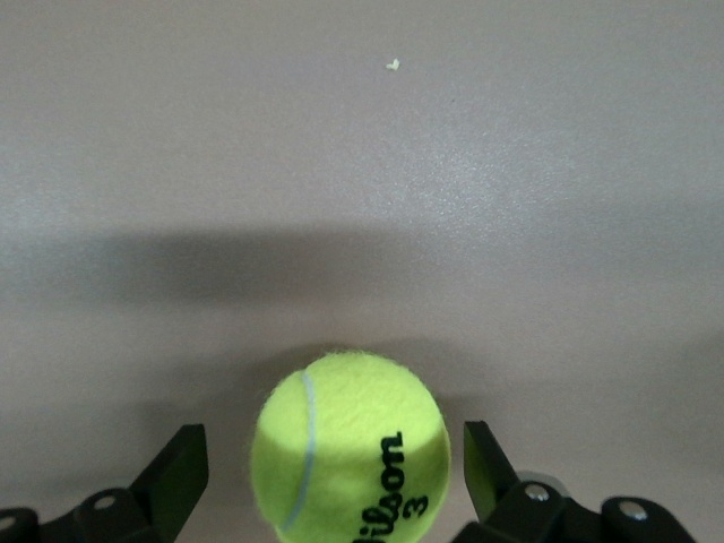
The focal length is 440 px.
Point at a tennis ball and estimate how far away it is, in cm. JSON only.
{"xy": [351, 446], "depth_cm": 12.2}
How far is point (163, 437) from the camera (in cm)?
17.9
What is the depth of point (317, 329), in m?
0.18
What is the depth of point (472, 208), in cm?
17.2
